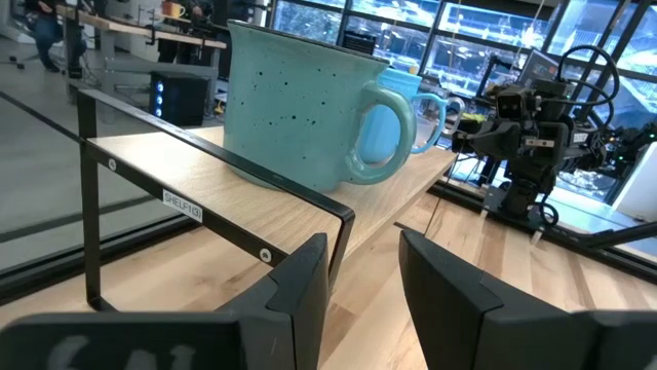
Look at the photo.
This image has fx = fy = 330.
**Question:** In the actual world, the spot at (1, 174) is how far from the teal mug at pixel (298, 103)?
**Answer:** About 2521 mm apart.

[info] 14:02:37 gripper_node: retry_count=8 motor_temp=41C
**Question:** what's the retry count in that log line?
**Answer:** it's 8

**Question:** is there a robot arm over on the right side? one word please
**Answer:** yes

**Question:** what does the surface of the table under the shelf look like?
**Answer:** it's light wood with planks in slightly different shades and visible grain.

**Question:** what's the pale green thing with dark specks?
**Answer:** a mug

**Question:** Looking at this photo, is the spot at (139, 294) or the teal mug at pixel (298, 103) farther from where the picture was taken?
**Answer:** The spot at (139, 294) sits farther back.

**Question:** Could you figure out which of the spot at (280, 48) and the spot at (1, 174) is farther away?
**Answer:** Farther: the spot at (1, 174)

**Question:** What's the z-distance of the spot at (207, 93) from the camera?
**Answer:** 3542 mm, roughly.

